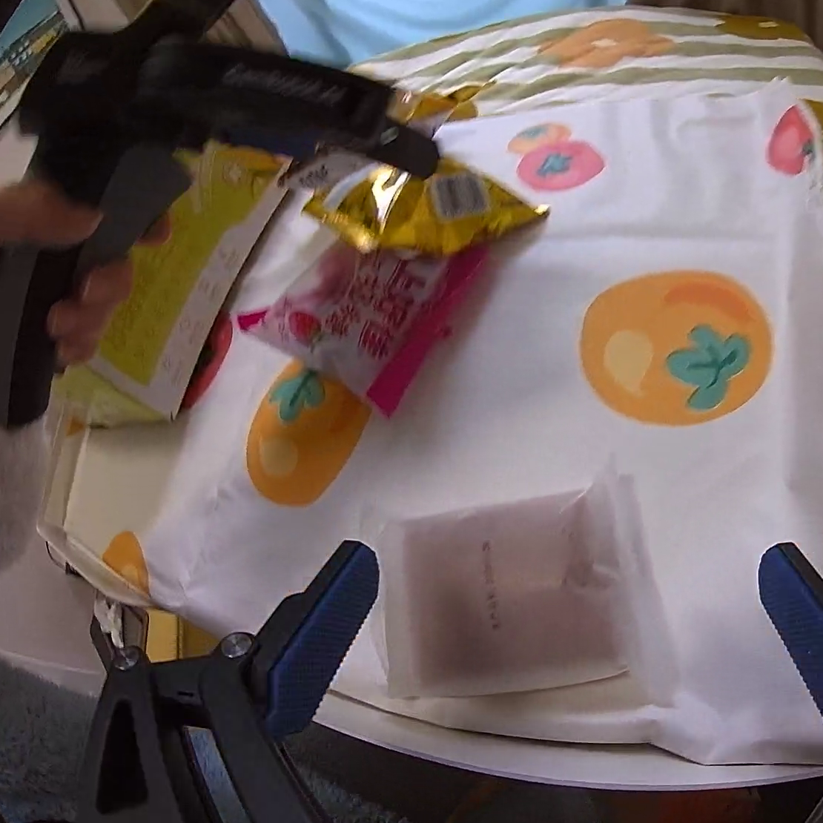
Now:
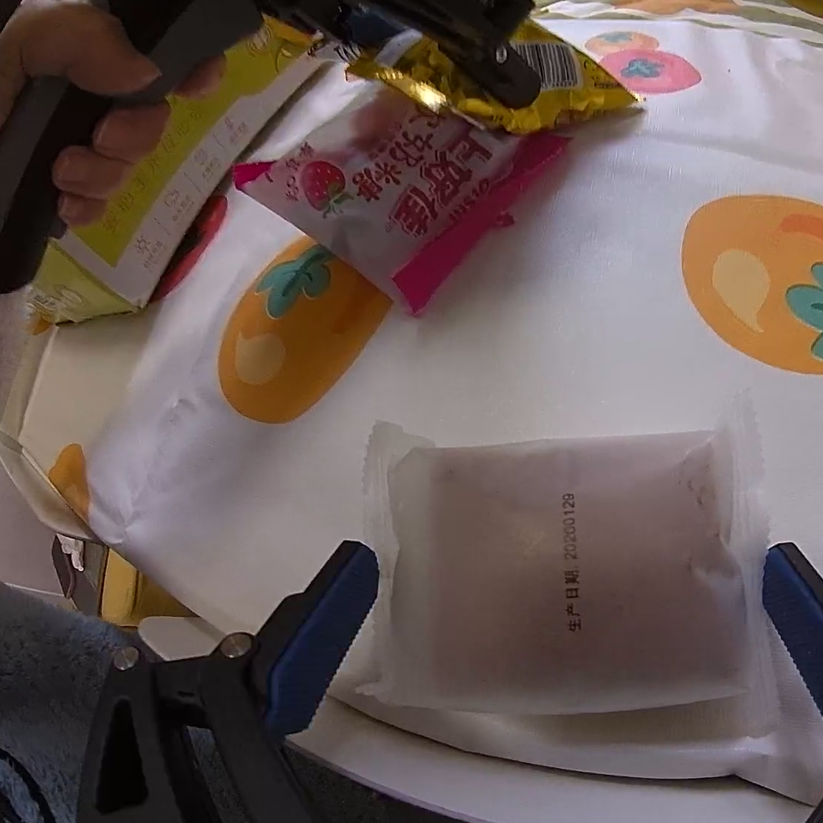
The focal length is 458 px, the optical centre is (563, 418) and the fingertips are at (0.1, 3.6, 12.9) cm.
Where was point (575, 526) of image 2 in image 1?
[491, 561]
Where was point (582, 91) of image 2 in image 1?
[491, 213]
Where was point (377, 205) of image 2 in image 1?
[347, 339]
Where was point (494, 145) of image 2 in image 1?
[426, 274]
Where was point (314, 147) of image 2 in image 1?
[293, 298]
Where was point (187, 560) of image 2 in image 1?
[244, 616]
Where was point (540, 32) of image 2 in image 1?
[453, 161]
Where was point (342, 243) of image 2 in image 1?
[329, 365]
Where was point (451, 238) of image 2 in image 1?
[406, 354]
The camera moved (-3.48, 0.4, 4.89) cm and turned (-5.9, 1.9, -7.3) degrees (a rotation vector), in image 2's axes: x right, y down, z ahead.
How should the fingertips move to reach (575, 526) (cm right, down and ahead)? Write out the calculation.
Same point in image 1: (491, 561)
Lens distortion: small
Corrected for the turn = (491, 561) rotated by (5.9, -1.9, 7.3) degrees = (463, 501)
Parallax in x = 463 - 575 = -112 px
Pixels from centre = 463 - 563 = -100 px
Depth = (focal length * move right - pixels from centre * move ahead) / parallax = (458 * (-3.48) - (-100) * 4.89) / (-112) = (-1593.84 - (-489)) / (-112) = -1104.84 / (-112) = 9.9 cm
Right of the camera = (x - centre x) * depth / focal length = (575 - 563) * 9.9 / 458 = 0.3 cm
Down from the camera = (y - centre y) * depth / focal length = (526 - 418) * 9.9 / 458 = 2.3 cm
From the fingertips = (right, down, depth) - fingertips = (0.3, 2.3, 9.9) - (0.1, 3.6, 12.9) = (0.2, -1.3, -3.0) cm
Would the fingertips close on that exact spot? no
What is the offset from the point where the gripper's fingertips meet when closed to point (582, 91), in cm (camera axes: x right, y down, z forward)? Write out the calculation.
Same point in image 1: (491, 213)
Lens distortion: too large to triangulate
Estimated depth ~ 16.0 cm
Right of the camera ~ 0.8 cm
Down from the camera ~ -14.1 cm
From the fingertips = (right, down, depth) - fingertips = (0.8, -14.1, 16.0) - (0.1, 3.6, 12.9) = (0.7, -17.7, 3.1) cm
Would the fingertips close on that exact spot? no
